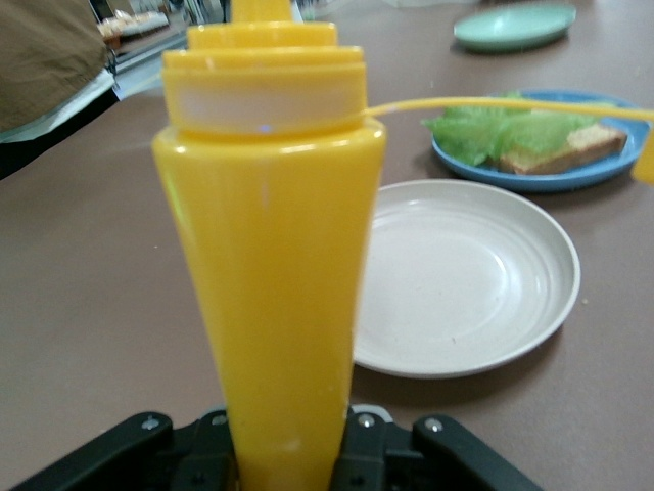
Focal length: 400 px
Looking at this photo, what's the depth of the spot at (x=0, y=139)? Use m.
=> Roughly 0.686 m from the viewpoint.
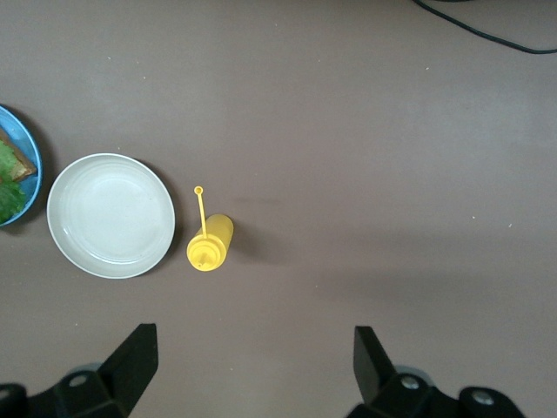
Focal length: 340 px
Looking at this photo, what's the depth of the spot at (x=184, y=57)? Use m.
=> Roughly 0.506 m from the viewpoint.
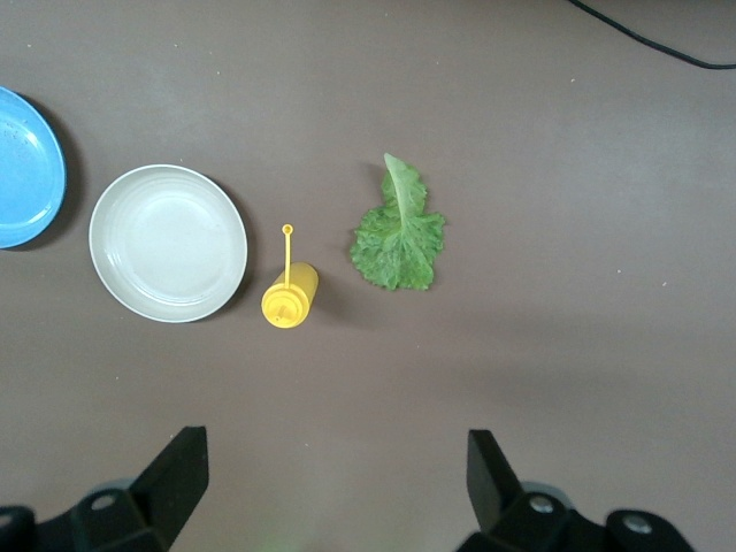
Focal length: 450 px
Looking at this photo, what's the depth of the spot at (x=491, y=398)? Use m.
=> Roughly 0.617 m from the viewpoint.
